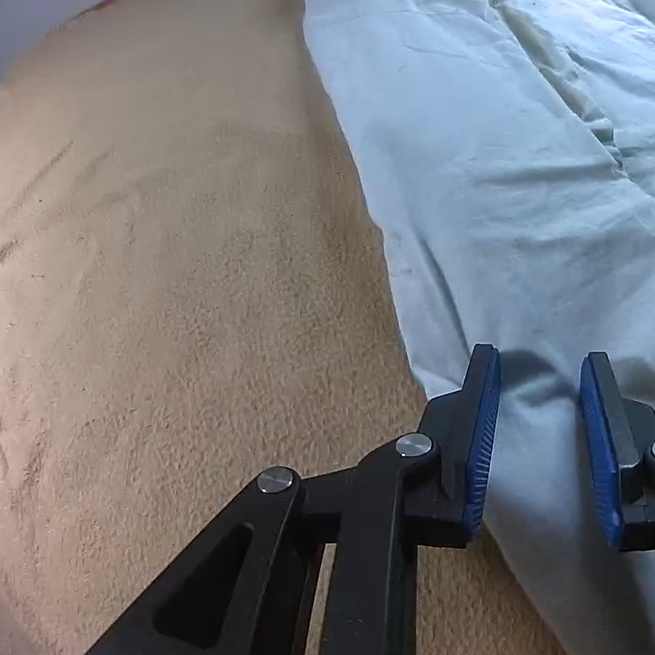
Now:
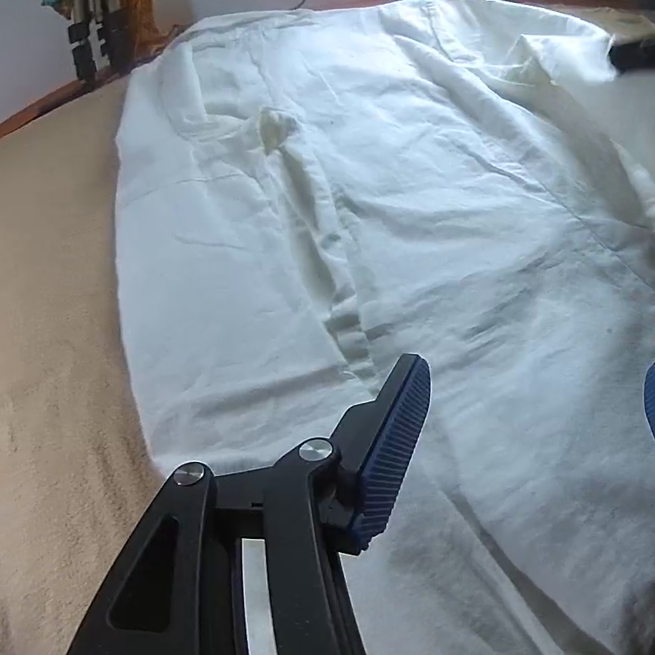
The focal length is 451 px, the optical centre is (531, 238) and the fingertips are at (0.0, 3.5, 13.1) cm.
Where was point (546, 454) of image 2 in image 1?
out of view
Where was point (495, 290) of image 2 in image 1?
out of view
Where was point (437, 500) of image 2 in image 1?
out of view
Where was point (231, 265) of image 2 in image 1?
[480, 73]
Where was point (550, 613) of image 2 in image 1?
out of view
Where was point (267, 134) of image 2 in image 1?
out of view
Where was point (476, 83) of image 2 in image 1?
out of view
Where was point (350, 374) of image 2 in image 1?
[622, 174]
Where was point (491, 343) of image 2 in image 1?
out of view
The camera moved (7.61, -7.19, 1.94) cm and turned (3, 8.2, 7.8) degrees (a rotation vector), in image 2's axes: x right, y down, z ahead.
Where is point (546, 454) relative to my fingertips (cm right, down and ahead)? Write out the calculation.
In image 1: out of view, so can't triangulate
Estimated depth ≈ 15.4 cm
Right of the camera ≈ 0.6 cm
Down from the camera ≈ 8.0 cm
Offset = (right, down, depth) − fingertips = (0.6, 8.0, 15.4) − (0.0, 3.5, 13.1) = (0.6, 4.5, 2.3) cm
Between the fingers? no
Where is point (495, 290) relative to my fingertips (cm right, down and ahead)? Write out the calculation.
In image 1: out of view, so can't triangulate
Estimated depth ≈ 21.0 cm
Right of the camera = (x − centre x) × depth ÷ focal length = (495 − 531) × 21.0 ÷ 451 = -1.7 cm
Down from the camera = (y − centre y) × depth ÷ focal length = (290 − 238) × 21.0 ÷ 451 = 2.4 cm
Offset = (right, down, depth) − fingertips = (-1.7, 2.4, 21.0) − (0.0, 3.5, 13.1) = (-1.7, -1.1, 7.9) cm
Between the fingers? no
